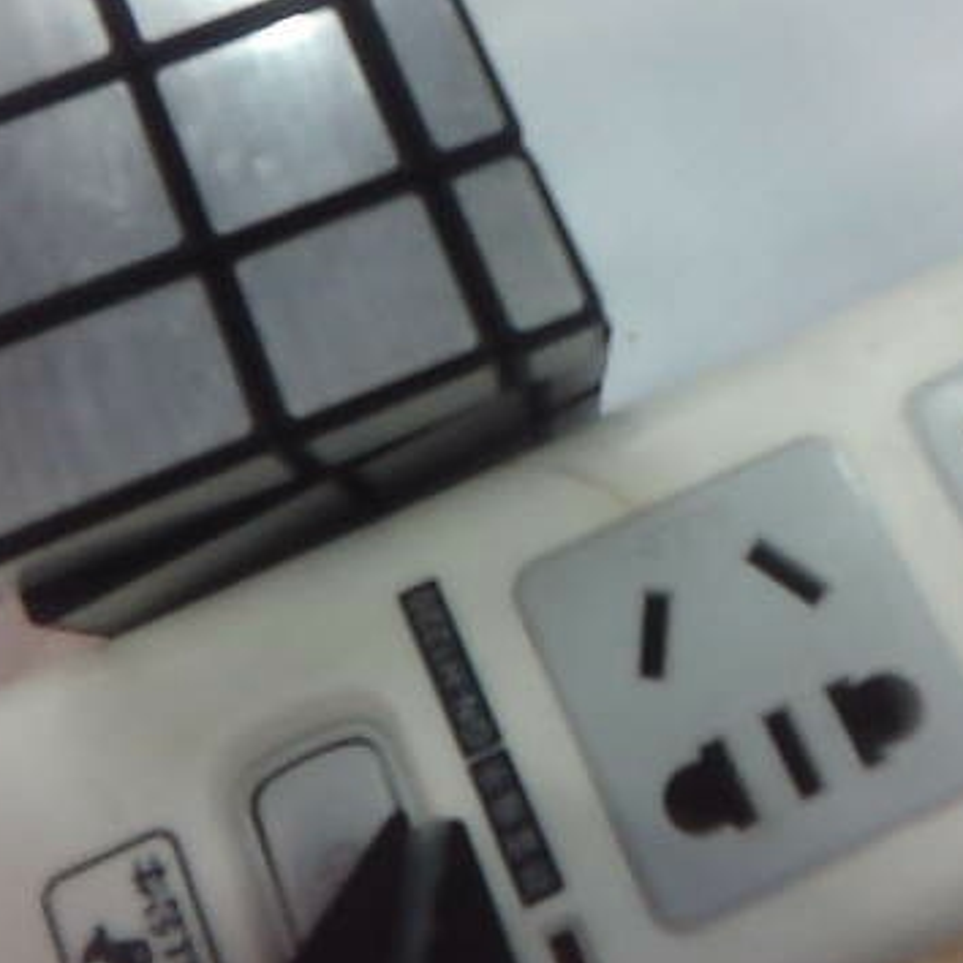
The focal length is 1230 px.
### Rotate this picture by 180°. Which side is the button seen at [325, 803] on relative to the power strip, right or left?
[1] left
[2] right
2

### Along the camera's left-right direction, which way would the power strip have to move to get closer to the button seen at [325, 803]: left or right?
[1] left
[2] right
1

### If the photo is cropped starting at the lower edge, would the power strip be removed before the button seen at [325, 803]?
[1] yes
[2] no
2

